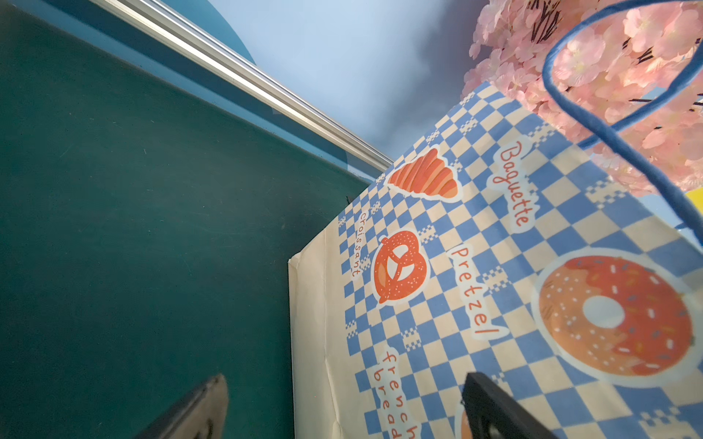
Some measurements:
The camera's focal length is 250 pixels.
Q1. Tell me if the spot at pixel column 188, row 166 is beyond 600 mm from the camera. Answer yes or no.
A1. No

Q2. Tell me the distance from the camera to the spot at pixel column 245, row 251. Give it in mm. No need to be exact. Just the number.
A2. 287

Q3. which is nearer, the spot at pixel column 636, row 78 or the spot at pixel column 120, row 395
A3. spot at pixel column 120, row 395

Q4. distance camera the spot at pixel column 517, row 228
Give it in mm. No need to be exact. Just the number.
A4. 137

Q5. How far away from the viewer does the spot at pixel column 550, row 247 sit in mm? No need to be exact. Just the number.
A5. 124

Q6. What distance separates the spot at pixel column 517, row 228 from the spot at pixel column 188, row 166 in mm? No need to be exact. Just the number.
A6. 332

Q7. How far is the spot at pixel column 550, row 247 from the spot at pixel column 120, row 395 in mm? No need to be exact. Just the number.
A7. 277

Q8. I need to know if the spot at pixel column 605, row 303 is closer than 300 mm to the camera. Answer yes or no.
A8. Yes

